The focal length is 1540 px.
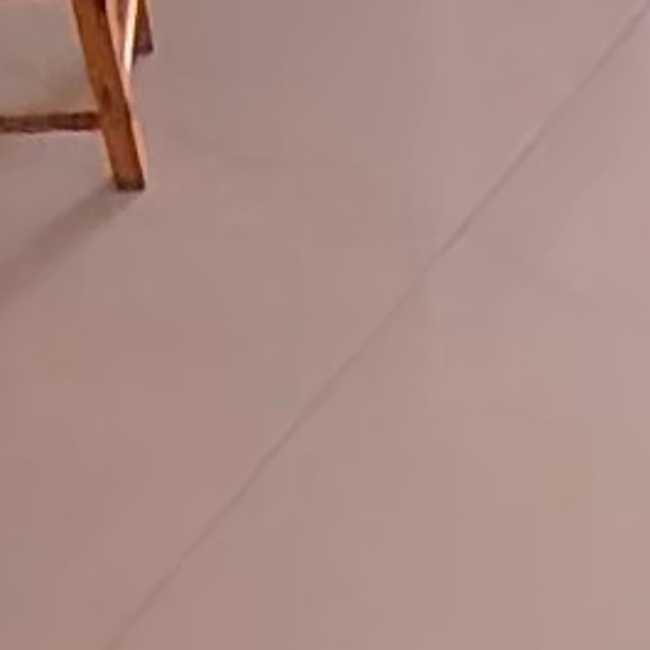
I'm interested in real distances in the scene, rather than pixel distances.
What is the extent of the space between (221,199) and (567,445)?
1.442 feet

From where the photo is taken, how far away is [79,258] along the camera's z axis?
1697 millimetres

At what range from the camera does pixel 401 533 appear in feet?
5.38

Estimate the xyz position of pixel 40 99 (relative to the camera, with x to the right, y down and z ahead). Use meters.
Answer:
(-0.281, -0.222, 1.508)

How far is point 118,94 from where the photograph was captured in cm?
146.2

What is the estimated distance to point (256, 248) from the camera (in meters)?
1.66

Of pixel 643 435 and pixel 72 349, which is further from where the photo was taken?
pixel 72 349

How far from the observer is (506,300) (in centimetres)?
159.7

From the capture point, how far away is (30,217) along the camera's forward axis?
1711 millimetres

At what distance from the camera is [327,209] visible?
163.7 cm

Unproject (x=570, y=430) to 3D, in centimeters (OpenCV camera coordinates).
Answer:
(24.7, 10.5, 157.4)

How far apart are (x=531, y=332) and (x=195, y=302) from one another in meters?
0.37

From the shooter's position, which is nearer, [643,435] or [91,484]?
[643,435]

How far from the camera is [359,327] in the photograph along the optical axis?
1655mm

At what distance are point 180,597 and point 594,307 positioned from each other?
21.90 inches

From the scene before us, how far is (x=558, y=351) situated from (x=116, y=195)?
1.608ft

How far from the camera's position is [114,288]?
5.580 ft

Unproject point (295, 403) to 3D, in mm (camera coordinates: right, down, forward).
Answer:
(-32, 84, 1679)

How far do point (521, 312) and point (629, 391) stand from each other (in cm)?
13.1

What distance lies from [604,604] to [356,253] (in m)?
0.43
